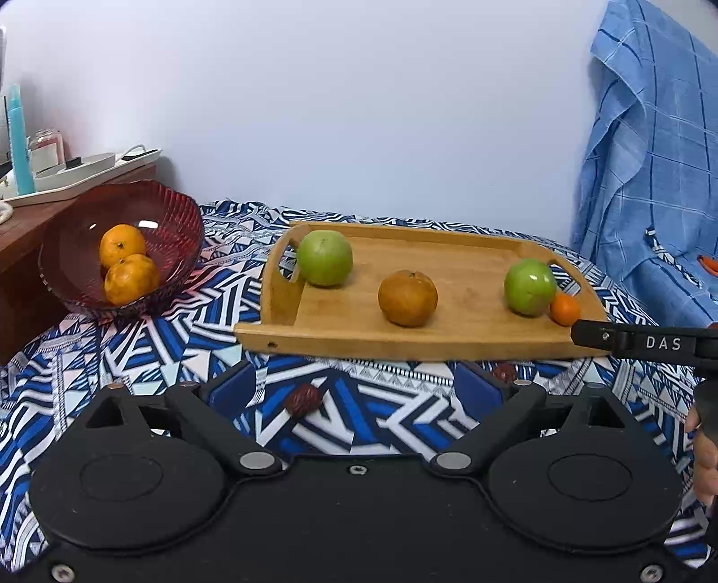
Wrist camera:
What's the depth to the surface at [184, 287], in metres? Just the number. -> 0.365
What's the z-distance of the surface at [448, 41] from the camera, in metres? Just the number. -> 0.506
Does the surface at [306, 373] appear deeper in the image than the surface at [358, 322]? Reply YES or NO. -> NO
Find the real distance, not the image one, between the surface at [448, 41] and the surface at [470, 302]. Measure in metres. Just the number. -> 0.518
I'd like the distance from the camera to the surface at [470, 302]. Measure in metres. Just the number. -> 0.341
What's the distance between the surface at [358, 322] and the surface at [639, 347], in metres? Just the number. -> 0.229
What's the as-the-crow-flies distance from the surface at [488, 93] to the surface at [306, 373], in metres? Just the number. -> 0.621
